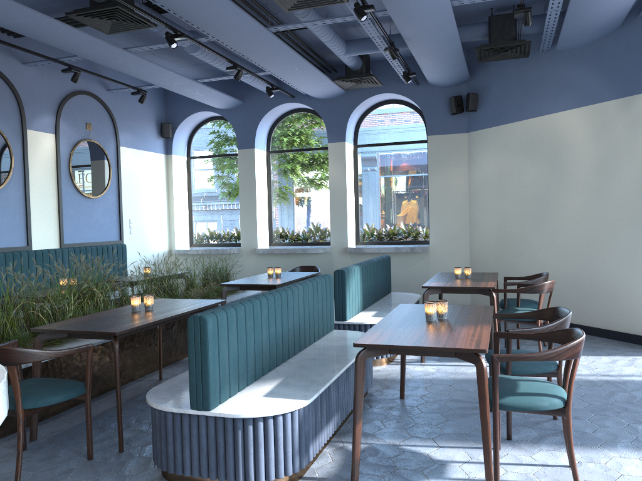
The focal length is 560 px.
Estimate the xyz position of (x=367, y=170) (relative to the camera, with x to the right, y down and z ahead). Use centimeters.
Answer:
(78, -117, 929)

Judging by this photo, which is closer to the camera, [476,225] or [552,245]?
[552,245]

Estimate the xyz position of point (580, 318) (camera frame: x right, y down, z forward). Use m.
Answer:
(3.10, 0.93, 6.65)

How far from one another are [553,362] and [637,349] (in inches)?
110

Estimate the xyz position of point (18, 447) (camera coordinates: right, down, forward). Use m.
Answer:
(-1.67, 1.15, 3.08)

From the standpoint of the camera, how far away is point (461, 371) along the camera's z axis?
5.14m

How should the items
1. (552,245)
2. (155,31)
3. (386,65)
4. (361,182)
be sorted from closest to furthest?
(155,31), (552,245), (386,65), (361,182)

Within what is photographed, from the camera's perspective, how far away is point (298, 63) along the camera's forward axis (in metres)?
7.01

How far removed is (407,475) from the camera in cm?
307

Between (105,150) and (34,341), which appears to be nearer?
(34,341)

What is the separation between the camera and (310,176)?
31.5ft

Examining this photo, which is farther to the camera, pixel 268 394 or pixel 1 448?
pixel 1 448

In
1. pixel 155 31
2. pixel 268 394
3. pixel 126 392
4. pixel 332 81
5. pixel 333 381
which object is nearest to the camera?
pixel 268 394

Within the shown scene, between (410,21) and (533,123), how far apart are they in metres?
2.55

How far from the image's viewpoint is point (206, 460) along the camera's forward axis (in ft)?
9.59

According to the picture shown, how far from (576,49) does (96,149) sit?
6.59m

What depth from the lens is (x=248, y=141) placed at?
9.41m

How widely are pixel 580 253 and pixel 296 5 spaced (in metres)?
4.32

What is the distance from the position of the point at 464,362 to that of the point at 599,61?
3.76 m

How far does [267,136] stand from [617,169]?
5.68 metres

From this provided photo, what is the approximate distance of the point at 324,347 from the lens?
4.25m

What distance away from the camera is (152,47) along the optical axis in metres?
6.45

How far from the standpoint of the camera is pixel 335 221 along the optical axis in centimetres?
898
